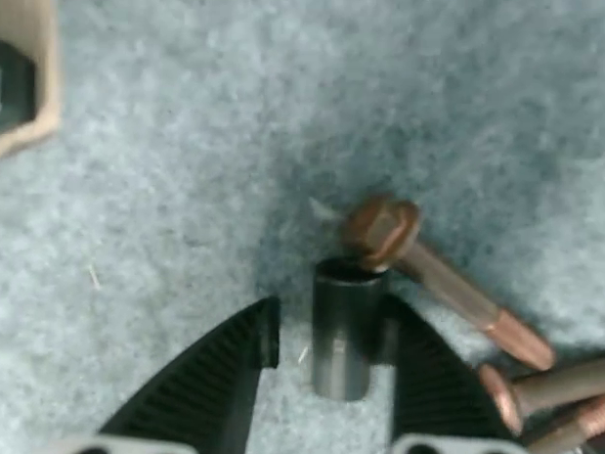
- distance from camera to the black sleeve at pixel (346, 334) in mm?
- 112 mm
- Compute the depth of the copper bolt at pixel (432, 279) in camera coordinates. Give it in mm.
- 117 mm
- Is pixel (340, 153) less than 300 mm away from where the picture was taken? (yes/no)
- yes
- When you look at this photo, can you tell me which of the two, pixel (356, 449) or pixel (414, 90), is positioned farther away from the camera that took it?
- pixel (356, 449)
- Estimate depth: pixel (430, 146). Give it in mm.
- 113 mm
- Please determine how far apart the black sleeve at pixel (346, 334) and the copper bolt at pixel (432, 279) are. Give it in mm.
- 28 mm
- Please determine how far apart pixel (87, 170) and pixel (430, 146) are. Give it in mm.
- 85 mm
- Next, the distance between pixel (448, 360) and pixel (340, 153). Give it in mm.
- 55 mm
